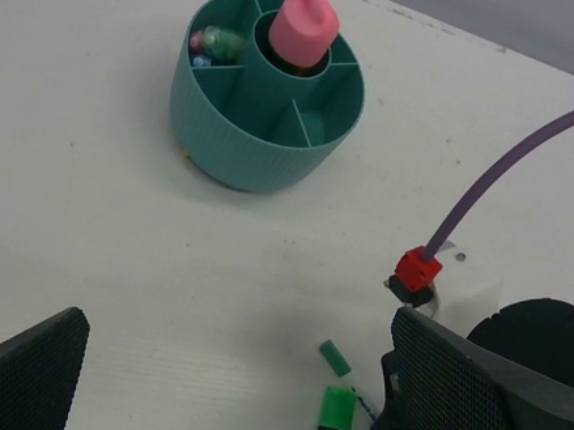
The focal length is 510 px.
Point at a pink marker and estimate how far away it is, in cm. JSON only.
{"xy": [303, 28], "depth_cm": 33.5}
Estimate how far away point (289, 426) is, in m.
0.395
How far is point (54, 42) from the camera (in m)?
0.439
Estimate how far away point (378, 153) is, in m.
0.525
